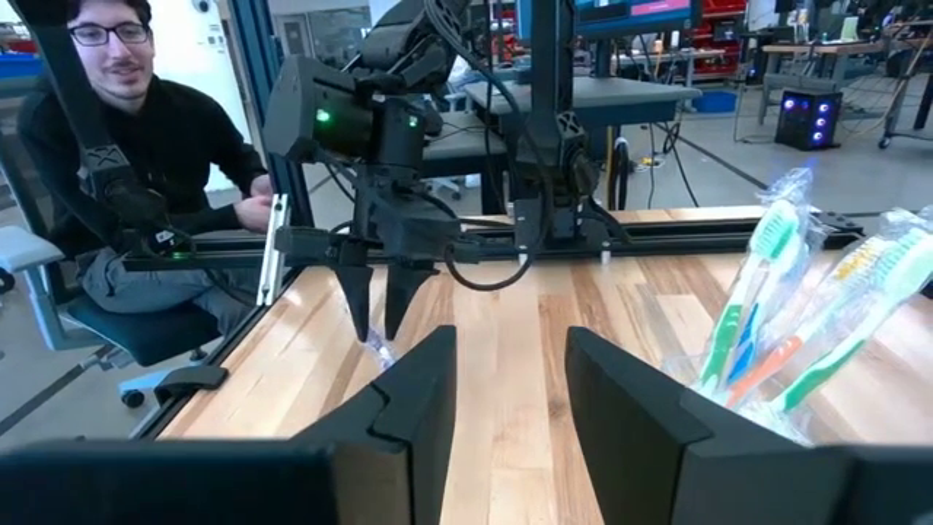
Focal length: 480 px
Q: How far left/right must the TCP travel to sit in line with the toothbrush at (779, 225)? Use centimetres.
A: right 14.8
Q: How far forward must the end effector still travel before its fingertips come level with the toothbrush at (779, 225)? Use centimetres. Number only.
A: 13.5
